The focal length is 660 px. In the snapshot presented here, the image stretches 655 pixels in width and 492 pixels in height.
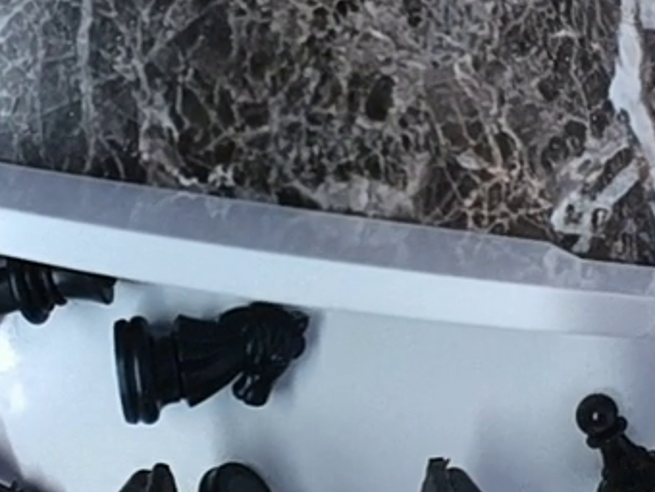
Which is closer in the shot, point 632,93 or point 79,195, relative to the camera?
point 79,195

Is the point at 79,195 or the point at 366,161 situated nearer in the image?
the point at 79,195

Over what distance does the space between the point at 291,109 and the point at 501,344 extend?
55 millimetres

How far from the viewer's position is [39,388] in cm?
11.1

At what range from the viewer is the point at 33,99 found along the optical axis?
0.11 m

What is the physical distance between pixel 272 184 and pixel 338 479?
5.5 cm

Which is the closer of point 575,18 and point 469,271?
point 469,271

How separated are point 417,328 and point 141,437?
0.05 meters

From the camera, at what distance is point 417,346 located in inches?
4.44

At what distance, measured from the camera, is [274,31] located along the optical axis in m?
0.11

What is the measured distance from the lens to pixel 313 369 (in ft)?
0.37

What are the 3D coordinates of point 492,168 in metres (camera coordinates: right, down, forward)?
(0.029, -0.013, 0.113)

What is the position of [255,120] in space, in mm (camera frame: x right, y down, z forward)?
(-12, -21, 109)

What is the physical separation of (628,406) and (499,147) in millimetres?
57

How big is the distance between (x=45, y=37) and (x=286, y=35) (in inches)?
1.68

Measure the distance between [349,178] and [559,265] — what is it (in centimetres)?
3.8

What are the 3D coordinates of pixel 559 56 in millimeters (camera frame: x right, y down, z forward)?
(42, -33, 110)

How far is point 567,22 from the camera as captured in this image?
0.11m

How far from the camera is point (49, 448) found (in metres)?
0.11

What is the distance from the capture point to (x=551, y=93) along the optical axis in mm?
112

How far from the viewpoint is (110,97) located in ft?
0.35
